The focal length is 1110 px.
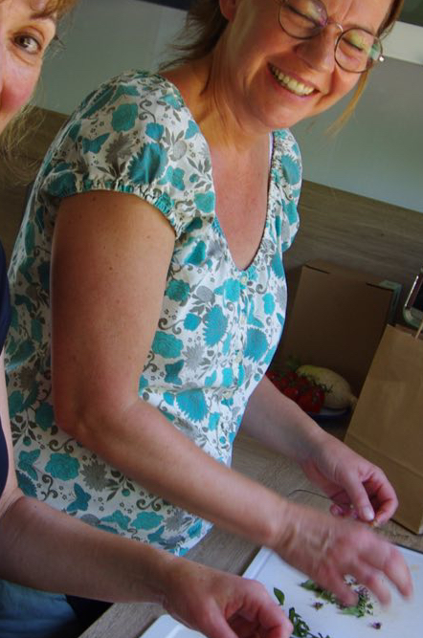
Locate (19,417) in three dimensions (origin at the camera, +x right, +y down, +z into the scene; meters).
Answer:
(-0.23, 0.12, 1.32)

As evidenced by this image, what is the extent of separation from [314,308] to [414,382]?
668 mm

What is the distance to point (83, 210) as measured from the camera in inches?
47.5

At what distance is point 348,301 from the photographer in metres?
2.25

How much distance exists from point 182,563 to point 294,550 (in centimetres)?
17

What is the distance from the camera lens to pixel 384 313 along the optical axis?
7.31ft

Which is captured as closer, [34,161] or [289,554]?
[289,554]

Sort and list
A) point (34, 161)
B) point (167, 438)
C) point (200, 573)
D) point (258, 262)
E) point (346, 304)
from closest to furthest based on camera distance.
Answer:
1. point (200, 573)
2. point (167, 438)
3. point (258, 262)
4. point (346, 304)
5. point (34, 161)

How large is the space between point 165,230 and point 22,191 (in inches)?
59.0

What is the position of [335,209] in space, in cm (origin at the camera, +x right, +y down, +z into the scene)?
(27, -24, 241)

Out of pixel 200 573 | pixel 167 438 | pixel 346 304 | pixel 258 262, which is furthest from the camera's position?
pixel 346 304

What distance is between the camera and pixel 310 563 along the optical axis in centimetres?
114

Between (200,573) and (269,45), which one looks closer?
(200,573)

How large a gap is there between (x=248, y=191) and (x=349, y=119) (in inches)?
38.4

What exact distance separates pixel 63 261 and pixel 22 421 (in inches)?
8.9

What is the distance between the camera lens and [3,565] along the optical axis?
1126 millimetres

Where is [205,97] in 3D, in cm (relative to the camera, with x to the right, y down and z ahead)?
(-1, -28, 139)

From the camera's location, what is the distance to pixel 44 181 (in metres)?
1.26

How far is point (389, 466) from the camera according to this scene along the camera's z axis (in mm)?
1651

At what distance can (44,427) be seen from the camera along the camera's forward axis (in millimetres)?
1302

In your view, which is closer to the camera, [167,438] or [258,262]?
[167,438]

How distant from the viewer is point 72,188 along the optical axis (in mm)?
1223

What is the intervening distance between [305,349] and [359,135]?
0.48m
